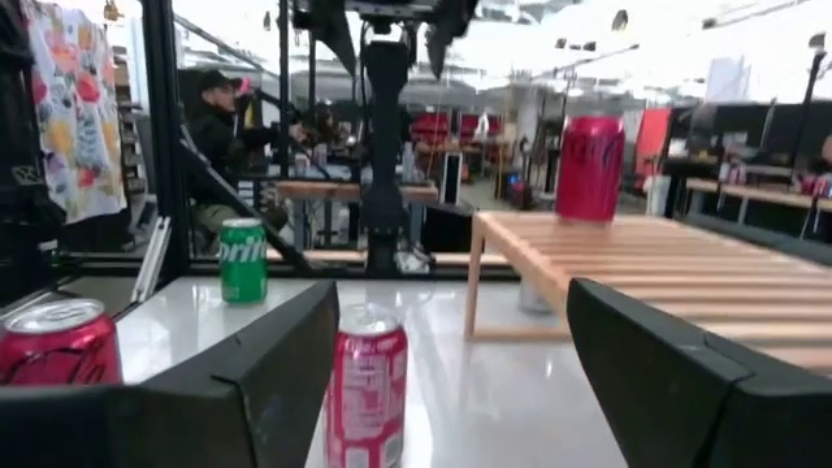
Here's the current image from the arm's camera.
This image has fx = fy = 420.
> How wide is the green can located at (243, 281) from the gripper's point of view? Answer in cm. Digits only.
6.6
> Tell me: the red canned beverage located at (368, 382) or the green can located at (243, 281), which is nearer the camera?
red canned beverage
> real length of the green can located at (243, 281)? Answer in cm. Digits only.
12.7
